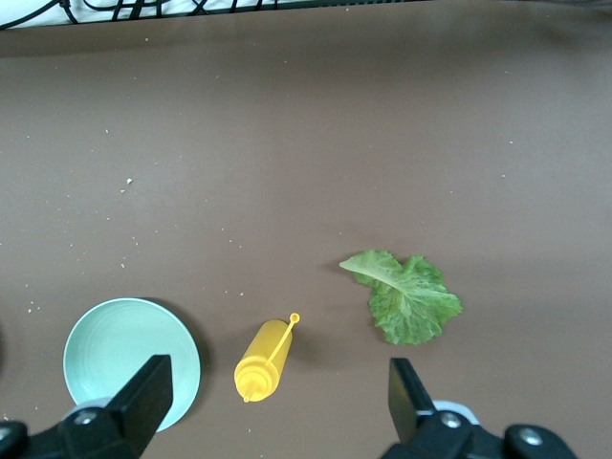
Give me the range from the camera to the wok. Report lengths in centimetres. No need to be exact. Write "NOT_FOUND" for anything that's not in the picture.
NOT_FOUND

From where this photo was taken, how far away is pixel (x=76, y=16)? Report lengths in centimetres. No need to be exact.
52cm

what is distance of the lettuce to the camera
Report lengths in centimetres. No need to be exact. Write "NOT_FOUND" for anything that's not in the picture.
49cm

